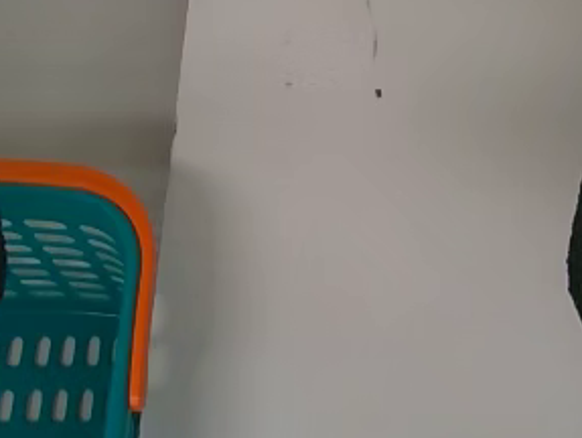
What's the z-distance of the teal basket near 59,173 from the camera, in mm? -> approx. 440 mm
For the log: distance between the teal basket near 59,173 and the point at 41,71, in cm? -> approx. 28.1 cm
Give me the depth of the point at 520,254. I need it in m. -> approx. 0.456 m
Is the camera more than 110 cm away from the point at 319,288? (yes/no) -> no
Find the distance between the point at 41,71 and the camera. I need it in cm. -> approx. 68.5 cm
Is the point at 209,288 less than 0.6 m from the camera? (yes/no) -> yes
